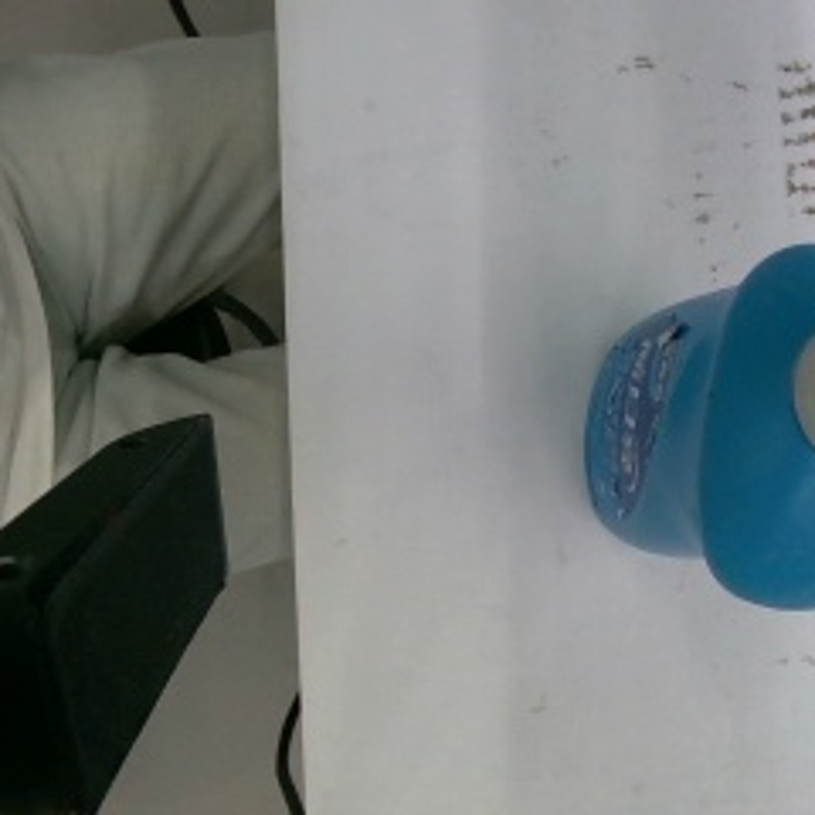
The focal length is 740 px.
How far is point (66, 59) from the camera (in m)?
0.471
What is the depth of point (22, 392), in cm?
41.0
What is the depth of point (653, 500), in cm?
22.2
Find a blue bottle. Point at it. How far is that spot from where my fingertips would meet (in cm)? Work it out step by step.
Where the fingertips would meet: at (529, 449), depth ~ 11.2 cm
Blue bottle: at (714, 483), depth ~ 16.1 cm
Forward = object depth - fingertip depth = 16.1 - 11.2 = 4.9 cm
Right of the fingertips ~ 4.4 cm
Down from the fingertips ~ 1.0 cm
Distance = sqrt(forward**2 + right**2 + down**2) = sqrt(4.9**2 + 4.4**2 + 1.0**2) = 6.7 cm
